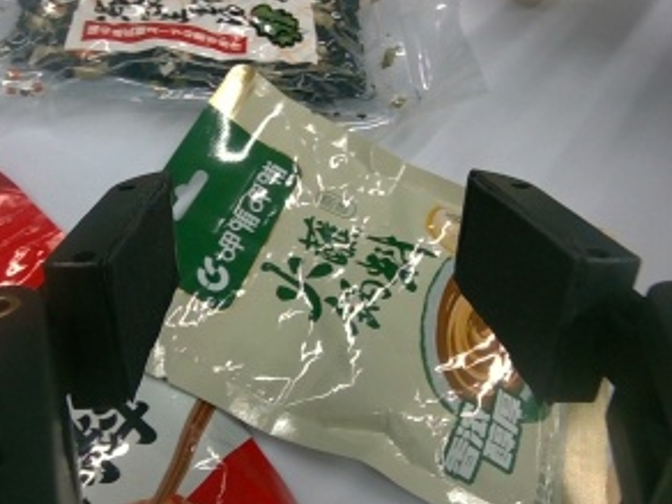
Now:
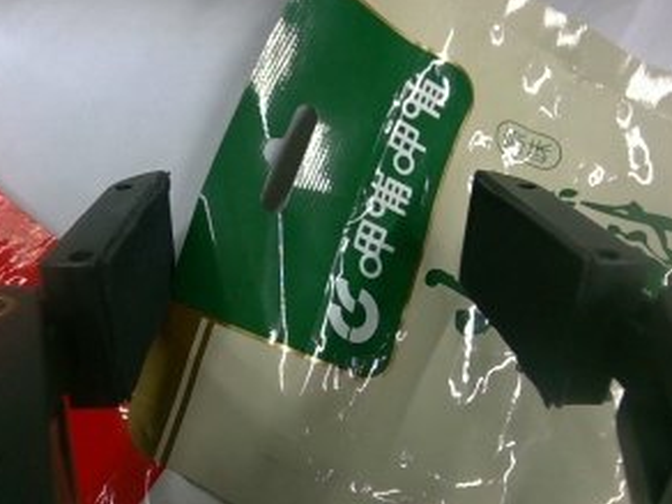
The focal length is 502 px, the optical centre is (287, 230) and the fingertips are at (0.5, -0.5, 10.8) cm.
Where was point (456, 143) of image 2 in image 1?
[289, 199]
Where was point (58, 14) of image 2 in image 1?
[85, 126]
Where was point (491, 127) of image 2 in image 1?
[312, 193]
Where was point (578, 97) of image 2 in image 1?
[369, 181]
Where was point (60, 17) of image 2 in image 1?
[86, 127]
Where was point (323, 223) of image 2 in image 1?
[203, 230]
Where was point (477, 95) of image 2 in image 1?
[304, 175]
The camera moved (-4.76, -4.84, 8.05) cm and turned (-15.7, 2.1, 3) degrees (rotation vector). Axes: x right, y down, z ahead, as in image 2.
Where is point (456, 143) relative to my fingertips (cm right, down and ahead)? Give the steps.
In image 1: (289, 199)
Lens distortion: small
With the camera's turn undone = (289, 199) rotated by (15.7, -2.1, -3) degrees = (265, 55)
Disparity in x = 265 - 456 = -191 px
Pixels from centre = 265 - 287 = -22 px
Depth = (focal length * move right - pixels from centre * move ahead) / disparity = (502 * (-4.76) - (-22) * 8.05) / (-191) = (-2389.52 - (-177.1)) / (-191) = -2212.42 / (-191) = 11.6 cm
Right of the camera = (x - centre x) * depth / focal length = (456 - 287) * 11.6 / 502 = 3.9 cm
Down from the camera = (y - centre y) * depth / focal length = (143 - 230) * 11.6 / 502 = -2.0 cm
From the fingertips = (right, down, depth) - fingertips = (3.9, -2.0, 11.6) - (0.5, -0.5, 10.8) = (3.4, -1.5, 0.8) cm
Between the fingers? maybe
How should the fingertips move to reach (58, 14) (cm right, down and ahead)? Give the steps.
In image 1: (85, 126)
Lens distortion: small
With the camera's turn undone = (85, 126) rotated by (15.7, -2.1, -3) degrees = (32, -20)
Disparity in y = -20 - 14 = -34 px
Pixels from centre = -20 - 230 = -250 px
Depth = (focal length * move down - pixels from centre * move ahead) / disparity = (502 * (-4.84) - (-250) * 8.05) / (-34) = (-2429.68 - (-2012.5)) / (-34) = -417.18 / (-34) = 12.3 cm
Right of the camera = (x - centre x) * depth / focal length = (58 - 287) * 12.3 / 502 = -5.6 cm
Down from the camera = (y - centre y) * depth / focal length = (14 - 230) * 12.3 / 502 = -5.3 cm
From the fingertips = (right, down, depth) - fingertips = (-5.6, -5.3, 12.3) - (0.5, -0.5, 10.8) = (-6.1, -4.8, 1.5) cm
Between the fingers? no
